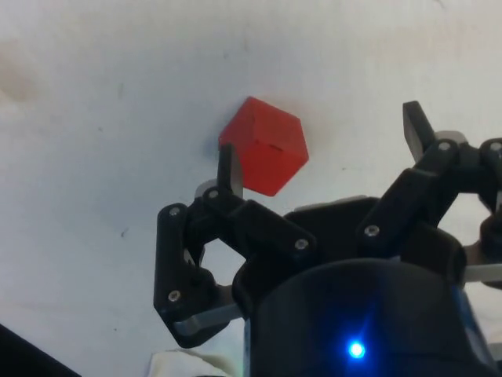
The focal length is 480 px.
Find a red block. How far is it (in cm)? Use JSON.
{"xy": [265, 133], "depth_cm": 34.2}
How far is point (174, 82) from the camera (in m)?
0.350
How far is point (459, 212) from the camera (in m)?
0.497
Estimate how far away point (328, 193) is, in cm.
45.8
